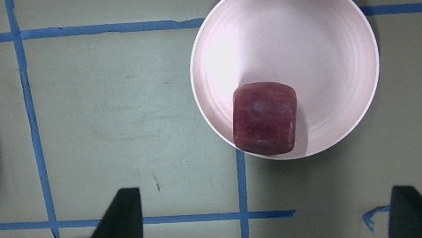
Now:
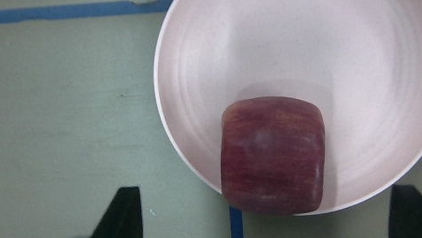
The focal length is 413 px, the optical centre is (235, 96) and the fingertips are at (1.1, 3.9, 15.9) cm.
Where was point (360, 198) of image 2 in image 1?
[323, 148]
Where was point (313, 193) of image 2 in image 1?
[289, 137]
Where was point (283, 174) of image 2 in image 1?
[270, 126]
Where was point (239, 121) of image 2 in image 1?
[244, 95]
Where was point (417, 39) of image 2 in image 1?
[357, 46]
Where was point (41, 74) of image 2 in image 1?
[113, 68]
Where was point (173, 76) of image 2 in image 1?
[201, 69]
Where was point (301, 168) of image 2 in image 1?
[281, 122]
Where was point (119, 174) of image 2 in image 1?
[163, 136]
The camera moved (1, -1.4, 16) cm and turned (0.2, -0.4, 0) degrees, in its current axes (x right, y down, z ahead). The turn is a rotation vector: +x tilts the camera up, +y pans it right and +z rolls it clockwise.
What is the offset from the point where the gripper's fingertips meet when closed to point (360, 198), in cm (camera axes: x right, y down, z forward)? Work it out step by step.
In image 1: (323, 148)
Lens distortion: small
Without the rotation = (323, 148) rotated by (-0.2, 0.4, 0) degrees = (326, 150)
Parallax in y = 150 - 198 = -48 px
Pixels from centre = 150 - 96 = 54 px
Depth = (focal length · move down - pixels from centre · move ahead) / parallax = (413 · (-1.4) - 54 · 16) / (-48) = (-578.2 - 864) / (-48) = -1442.2 / (-48) = 30.0 cm
Right of the camera = (x - centre x) · depth / focal length = (360 - 235) · 30.0 / 413 = 9.1 cm
Down from the camera = (y - centre y) · depth / focal length = (198 - 96) · 30.0 / 413 = 7.4 cm
From the fingertips = (right, down, depth) - fingertips = (9.1, 7.4, 30.0) - (1.1, 3.9, 15.9) = (8.0, 3.5, 14.1) cm
Is that point where the fingertips would close? no
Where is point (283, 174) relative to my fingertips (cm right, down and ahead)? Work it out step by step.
In image 1: (270, 126)
Lens distortion: small
Without the rotation = (270, 126) rotated by (-0.2, 0.4, 0) degrees = (273, 127)
Parallax in y = 127 - 174 = -47 px
Pixels from centre = 127 - 96 = 31 px
Depth = (focal length · move down - pixels from centre · move ahead) / parallax = (413 · (-1.4) - 31 · 16) / (-47) = (-578.2 - 496) / (-47) = -1074.2 / (-47) = 22.9 cm
Right of the camera = (x - centre x) · depth / focal length = (283 - 235) · 22.9 / 413 = 2.7 cm
Down from the camera = (y - centre y) · depth / focal length = (174 - 96) · 22.9 / 413 = 4.3 cm
From the fingertips = (right, down, depth) - fingertips = (2.7, 4.3, 22.9) - (1.1, 3.9, 15.9) = (1.6, 0.4, 7.0) cm
Is that point where the fingertips would close? no
